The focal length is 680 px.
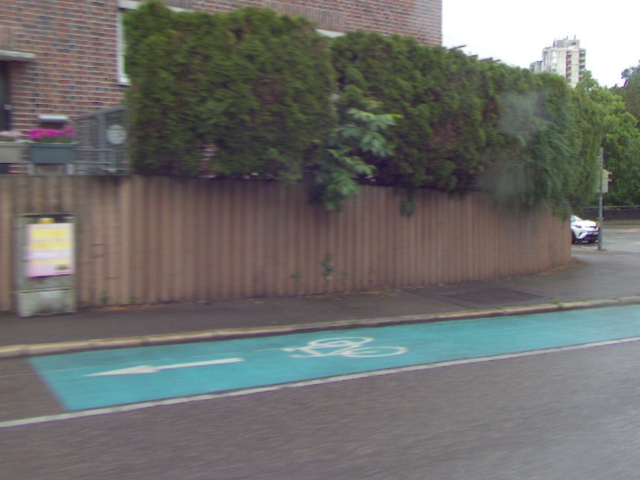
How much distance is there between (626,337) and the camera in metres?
8.34

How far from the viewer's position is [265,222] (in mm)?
9636

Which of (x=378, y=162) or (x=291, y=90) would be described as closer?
(x=291, y=90)

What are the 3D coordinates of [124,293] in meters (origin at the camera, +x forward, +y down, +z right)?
(8.63, 0.66, -2.51)

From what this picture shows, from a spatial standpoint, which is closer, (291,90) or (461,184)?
(291,90)

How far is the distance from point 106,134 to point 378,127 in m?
4.09

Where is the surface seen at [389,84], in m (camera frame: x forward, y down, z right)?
(9.96, -2.22, 1.03)

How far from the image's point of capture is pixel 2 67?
9.96m

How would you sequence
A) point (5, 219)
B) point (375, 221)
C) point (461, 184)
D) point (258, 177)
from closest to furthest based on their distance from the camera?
point (5, 219) → point (258, 177) → point (375, 221) → point (461, 184)

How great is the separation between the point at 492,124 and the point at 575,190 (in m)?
6.34

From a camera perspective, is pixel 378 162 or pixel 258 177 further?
pixel 378 162

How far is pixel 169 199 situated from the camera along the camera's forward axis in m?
8.81

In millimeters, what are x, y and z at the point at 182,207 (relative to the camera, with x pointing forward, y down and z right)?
(8911, -414, -1824)

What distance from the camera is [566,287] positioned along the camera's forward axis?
40.4ft

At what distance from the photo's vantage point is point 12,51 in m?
9.48

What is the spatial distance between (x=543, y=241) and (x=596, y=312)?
5.19 meters

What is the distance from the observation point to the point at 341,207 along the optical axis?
10.4 metres

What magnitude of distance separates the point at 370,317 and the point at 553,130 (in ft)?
21.2

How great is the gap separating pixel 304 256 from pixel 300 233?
36cm

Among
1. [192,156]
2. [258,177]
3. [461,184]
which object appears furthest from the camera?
[461,184]

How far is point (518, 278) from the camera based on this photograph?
1328 centimetres

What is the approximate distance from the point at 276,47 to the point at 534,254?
8.25 metres

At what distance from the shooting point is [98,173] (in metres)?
9.29
